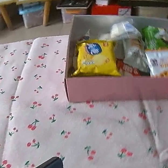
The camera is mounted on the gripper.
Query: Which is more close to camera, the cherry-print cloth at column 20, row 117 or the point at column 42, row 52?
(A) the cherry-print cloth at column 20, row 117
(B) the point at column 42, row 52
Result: (A)
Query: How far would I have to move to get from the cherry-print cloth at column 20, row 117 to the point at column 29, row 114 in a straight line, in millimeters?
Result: 14 mm.
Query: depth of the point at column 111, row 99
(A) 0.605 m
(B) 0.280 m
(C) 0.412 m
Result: (B)
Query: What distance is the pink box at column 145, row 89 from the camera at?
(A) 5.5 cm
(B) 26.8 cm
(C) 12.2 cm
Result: (B)
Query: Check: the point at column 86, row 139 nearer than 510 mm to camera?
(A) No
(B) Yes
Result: (B)
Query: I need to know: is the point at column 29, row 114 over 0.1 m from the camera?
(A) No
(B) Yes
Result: (B)
